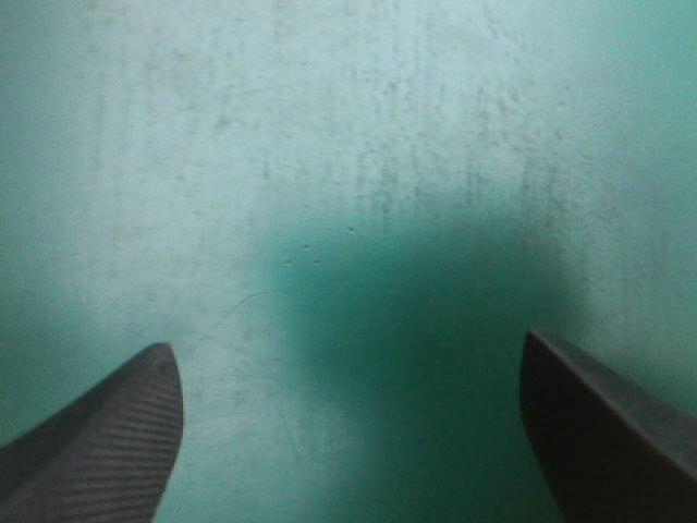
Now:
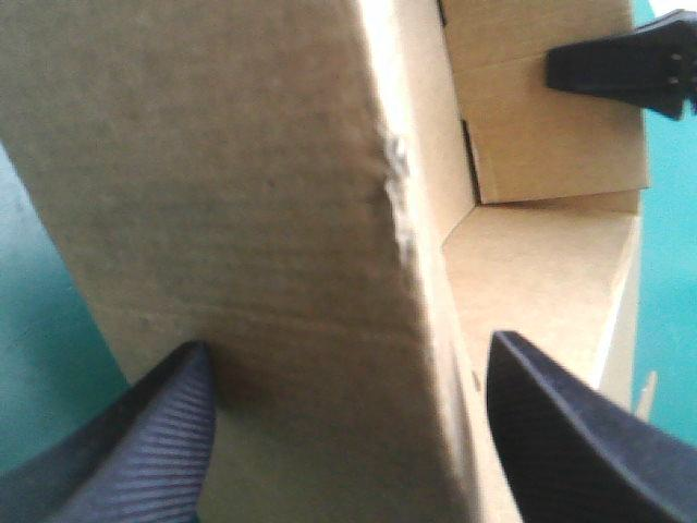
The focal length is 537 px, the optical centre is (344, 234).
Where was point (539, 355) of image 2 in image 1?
on the gripper
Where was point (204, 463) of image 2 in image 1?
on the gripper
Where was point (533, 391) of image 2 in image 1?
on the gripper
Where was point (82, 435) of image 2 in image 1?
on the gripper
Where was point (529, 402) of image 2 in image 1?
on the gripper
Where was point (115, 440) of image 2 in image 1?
on the gripper
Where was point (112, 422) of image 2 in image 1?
on the gripper
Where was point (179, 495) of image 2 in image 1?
on the gripper
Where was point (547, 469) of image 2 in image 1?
on the gripper
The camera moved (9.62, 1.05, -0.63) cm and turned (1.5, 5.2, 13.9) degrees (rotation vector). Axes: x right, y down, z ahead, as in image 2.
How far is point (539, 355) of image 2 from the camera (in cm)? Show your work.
In image 1: it moves with the camera, so can't triangulate
Depth by eye: about 10.3 cm
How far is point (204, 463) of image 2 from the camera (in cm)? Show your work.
In image 1: it moves with the camera, so can't triangulate
Depth by eye: about 11.0 cm
